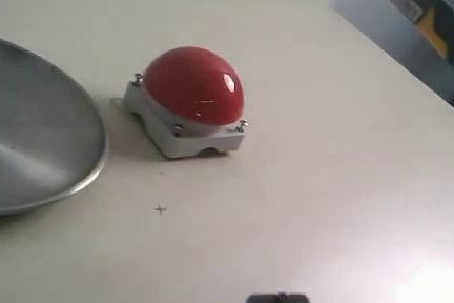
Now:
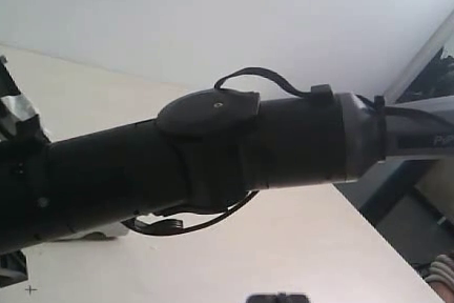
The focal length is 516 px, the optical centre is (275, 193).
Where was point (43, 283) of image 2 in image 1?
[170, 202]
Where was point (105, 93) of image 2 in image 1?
[181, 6]
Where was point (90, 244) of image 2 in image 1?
[206, 161]
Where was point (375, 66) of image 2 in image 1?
out of view
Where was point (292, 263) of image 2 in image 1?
[401, 168]
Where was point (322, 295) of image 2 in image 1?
[437, 198]
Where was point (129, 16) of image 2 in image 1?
out of view
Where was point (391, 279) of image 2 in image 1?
out of view
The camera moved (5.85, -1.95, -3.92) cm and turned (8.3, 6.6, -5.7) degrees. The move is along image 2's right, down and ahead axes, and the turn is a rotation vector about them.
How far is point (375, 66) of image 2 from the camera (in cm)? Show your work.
Same point in image 1: out of view, so can't triangulate
Depth ≈ 135.7 cm
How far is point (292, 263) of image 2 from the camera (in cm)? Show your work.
Same point in image 1: (401, 168)
Lens distortion: small
Without the rotation = (401, 168) rotated by (-8.3, -6.6, 5.7) degrees = (338, 252)
Parallax in x = 338 - 292 = 46 px
Pixels from centre = 338 - 275 = 63 px
Depth = (focal length · move right - pixels from centre · move ahead) / parallax = (516 · 5.85 - 63 · (-3.92)) / 46 = (3018.6 - (-246.96)) / 46 = 3265.56 / 46 = 71.0 cm
